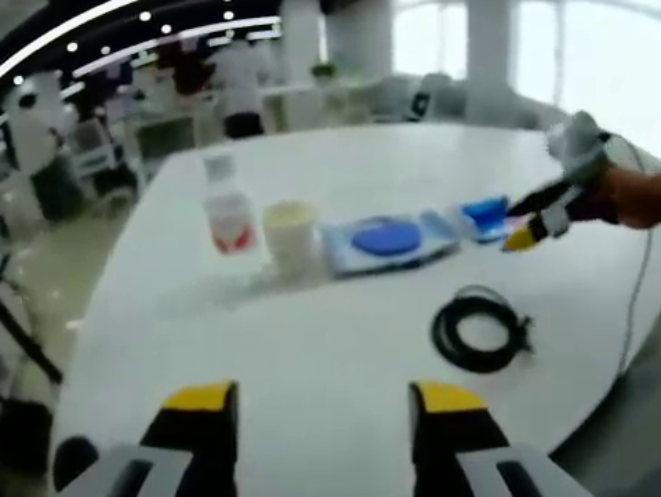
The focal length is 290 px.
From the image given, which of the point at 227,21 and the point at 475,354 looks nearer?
the point at 475,354

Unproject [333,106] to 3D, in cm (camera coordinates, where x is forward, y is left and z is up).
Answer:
(303.6, -4.1, 158.8)

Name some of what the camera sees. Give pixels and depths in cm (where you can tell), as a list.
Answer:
- round blue lid (388, 238): 43.5 cm
- red label (233, 236): 32.1 cm
- pale paper cup (291, 234): 34.6 cm
- crinkly blue tissue packet (485, 216): 46.2 cm
- loose ring (480, 329)

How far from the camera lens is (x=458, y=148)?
0.907 m

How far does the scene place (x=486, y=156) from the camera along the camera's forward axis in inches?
33.54

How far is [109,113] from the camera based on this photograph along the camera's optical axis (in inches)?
93.27

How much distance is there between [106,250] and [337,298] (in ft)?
7.817

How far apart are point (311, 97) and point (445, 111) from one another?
1.462 m

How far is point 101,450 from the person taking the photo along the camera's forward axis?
169 mm

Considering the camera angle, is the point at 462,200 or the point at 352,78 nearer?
the point at 462,200

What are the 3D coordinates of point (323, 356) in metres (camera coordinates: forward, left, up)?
(0.283, 0.007, -0.109)

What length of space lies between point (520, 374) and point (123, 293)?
0.533 m

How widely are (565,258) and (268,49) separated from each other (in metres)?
6.179

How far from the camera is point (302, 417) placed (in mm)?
228

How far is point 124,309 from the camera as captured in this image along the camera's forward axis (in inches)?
13.09

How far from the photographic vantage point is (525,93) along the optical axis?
203.5 cm

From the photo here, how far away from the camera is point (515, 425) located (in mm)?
199

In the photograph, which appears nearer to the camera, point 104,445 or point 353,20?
point 104,445
